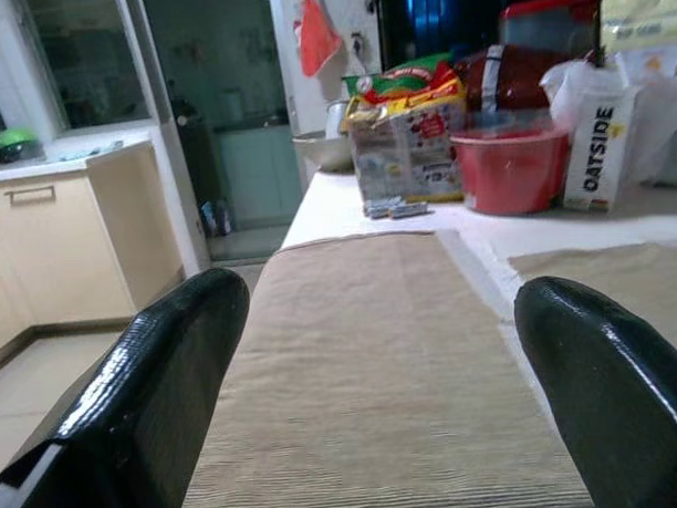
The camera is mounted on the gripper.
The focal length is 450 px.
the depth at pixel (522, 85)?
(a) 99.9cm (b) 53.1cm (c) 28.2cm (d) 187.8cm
b
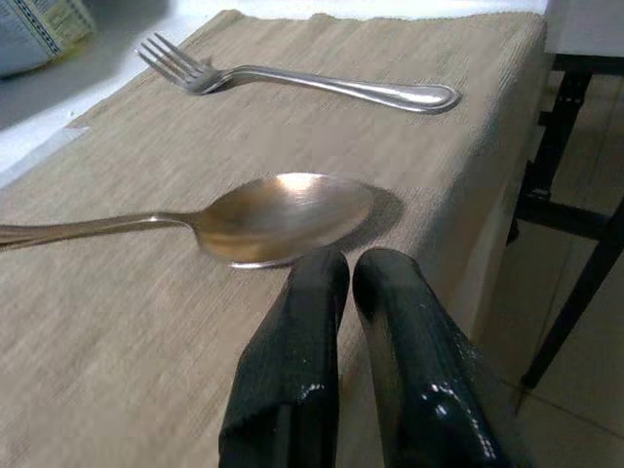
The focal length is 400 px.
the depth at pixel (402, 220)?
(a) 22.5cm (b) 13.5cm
b
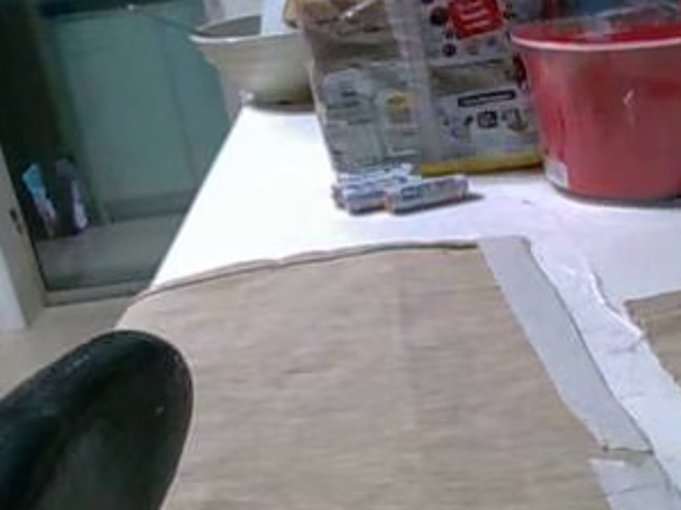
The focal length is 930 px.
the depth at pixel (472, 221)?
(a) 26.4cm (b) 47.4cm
b
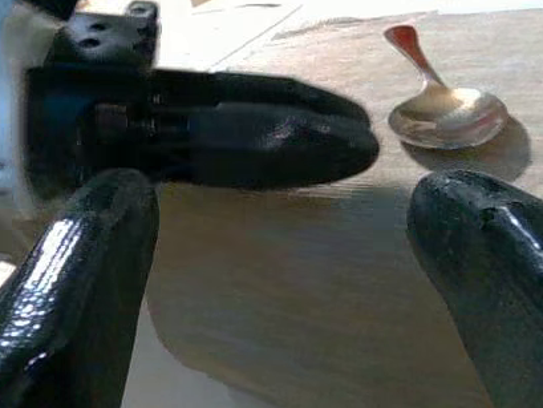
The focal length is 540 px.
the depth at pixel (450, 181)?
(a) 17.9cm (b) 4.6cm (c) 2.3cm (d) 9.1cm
d
